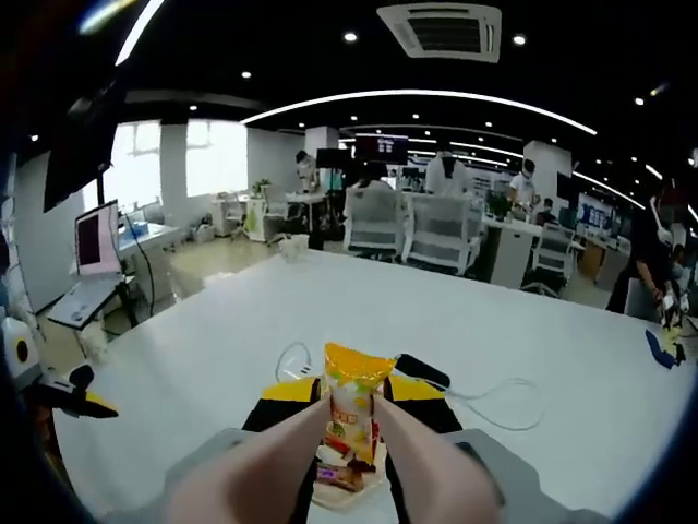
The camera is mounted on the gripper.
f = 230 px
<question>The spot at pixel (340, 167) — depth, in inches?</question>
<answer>approx. 141.9 inches</answer>
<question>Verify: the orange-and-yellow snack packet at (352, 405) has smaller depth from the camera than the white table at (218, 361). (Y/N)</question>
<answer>Y</answer>
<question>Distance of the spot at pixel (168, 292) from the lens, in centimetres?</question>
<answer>approx. 193.2 centimetres</answer>
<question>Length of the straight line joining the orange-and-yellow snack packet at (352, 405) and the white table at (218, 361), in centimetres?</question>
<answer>approx. 40.4 centimetres</answer>
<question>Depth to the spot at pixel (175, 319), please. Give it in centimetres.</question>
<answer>approx. 48.4 centimetres</answer>
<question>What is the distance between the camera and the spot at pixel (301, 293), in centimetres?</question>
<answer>approx. 66.2 centimetres</answer>
